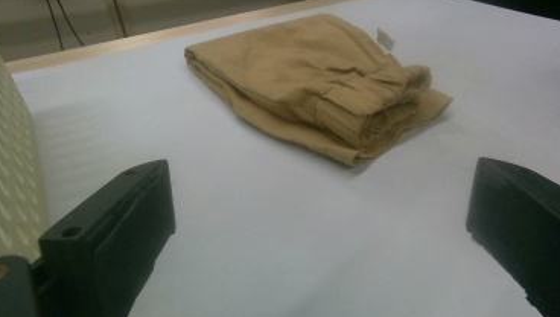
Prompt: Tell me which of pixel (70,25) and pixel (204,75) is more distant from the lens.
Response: pixel (70,25)

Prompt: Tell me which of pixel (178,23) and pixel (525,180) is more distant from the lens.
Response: pixel (178,23)

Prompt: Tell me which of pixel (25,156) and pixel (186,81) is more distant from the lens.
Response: pixel (186,81)

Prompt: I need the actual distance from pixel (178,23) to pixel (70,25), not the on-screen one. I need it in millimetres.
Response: 438 millimetres

